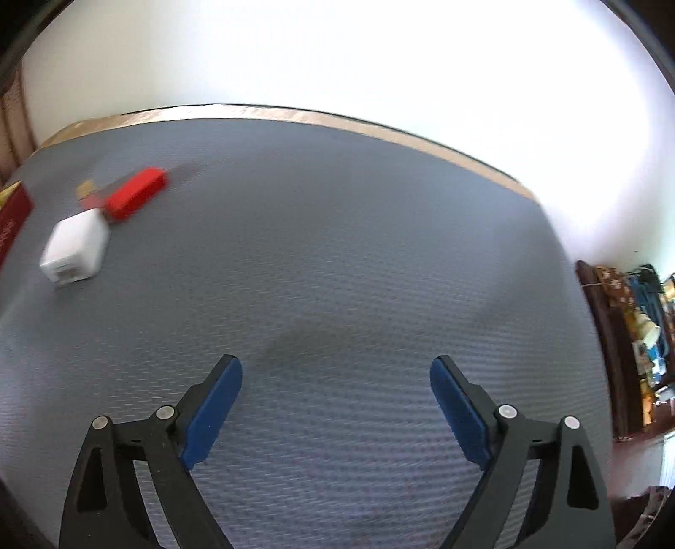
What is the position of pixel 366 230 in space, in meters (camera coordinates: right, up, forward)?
(0.023, 0.041, 0.187)

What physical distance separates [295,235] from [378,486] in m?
0.159

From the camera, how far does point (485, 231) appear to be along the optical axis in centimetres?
22.1

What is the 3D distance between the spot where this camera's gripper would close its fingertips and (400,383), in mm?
38

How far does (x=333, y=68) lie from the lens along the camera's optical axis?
28.7 centimetres

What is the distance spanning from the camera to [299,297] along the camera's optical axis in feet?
0.486

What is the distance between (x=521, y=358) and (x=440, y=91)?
0.379m

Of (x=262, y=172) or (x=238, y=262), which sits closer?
(x=238, y=262)

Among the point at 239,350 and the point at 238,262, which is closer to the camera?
the point at 239,350

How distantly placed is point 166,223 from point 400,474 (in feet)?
0.718

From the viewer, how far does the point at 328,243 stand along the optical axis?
173 millimetres

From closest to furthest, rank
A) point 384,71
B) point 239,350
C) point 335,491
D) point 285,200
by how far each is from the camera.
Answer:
point 335,491
point 239,350
point 285,200
point 384,71

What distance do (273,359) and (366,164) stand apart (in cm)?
20.6

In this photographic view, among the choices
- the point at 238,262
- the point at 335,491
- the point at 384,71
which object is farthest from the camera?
the point at 384,71

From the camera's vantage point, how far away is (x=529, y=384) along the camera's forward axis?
0.141m

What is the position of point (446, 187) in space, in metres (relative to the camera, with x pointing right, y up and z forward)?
(0.121, 0.107, 0.249)

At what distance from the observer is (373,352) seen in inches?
5.44

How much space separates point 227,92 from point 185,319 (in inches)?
15.90

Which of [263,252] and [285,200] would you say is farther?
[285,200]

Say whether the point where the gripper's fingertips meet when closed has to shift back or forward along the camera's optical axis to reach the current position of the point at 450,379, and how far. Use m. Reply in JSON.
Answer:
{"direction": "back", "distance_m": 0.042}

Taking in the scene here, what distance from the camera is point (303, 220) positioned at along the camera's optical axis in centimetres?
18.1

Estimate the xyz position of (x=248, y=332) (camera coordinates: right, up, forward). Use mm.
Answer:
(-46, -25, 131)

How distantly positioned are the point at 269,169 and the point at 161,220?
0.103 metres

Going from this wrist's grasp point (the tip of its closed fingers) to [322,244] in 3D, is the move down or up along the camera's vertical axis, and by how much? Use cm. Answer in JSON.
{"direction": "up", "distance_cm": 6.4}

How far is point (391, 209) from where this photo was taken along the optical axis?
0.206m

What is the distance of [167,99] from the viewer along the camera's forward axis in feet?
1.020

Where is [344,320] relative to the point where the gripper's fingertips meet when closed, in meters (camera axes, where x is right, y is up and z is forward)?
(0.004, 0.017, 0.016)
